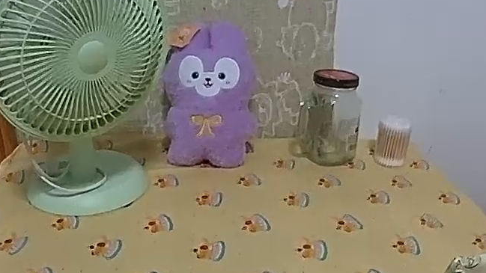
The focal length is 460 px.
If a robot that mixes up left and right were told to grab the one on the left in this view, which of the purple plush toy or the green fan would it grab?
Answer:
the purple plush toy
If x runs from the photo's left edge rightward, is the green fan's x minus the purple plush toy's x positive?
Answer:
no
